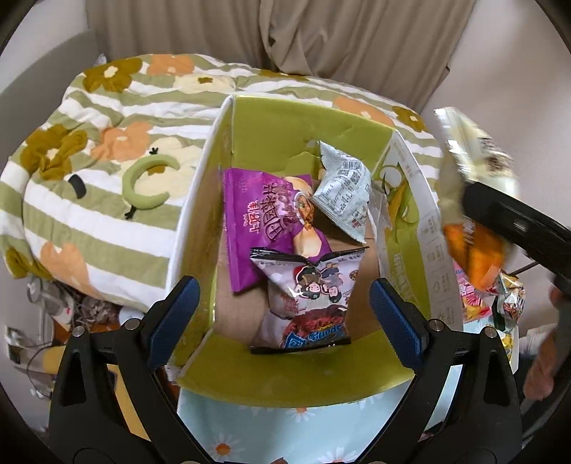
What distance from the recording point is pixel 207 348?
16.1cm

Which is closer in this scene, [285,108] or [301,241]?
[301,241]

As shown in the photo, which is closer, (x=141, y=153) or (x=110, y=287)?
(x=110, y=287)

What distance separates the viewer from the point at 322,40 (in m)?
0.851

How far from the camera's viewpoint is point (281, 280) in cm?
17.9

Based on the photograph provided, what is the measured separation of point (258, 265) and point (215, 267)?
0.278 ft

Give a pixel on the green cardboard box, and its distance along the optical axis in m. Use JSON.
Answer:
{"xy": [303, 121], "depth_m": 0.280}

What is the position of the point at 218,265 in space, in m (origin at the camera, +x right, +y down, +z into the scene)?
(-0.078, 0.055, 0.244)

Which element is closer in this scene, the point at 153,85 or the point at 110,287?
the point at 110,287

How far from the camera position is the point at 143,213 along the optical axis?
0.465 metres

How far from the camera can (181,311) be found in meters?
0.082

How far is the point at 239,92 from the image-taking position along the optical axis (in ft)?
2.487

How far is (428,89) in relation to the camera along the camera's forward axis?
100.1 cm

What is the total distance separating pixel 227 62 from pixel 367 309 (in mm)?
1310

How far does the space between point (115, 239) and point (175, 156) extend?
0.289 metres

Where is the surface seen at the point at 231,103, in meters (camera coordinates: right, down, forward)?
(-0.066, -0.139, 0.238)

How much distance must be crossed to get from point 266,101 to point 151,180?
430 millimetres

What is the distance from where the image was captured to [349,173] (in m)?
0.257
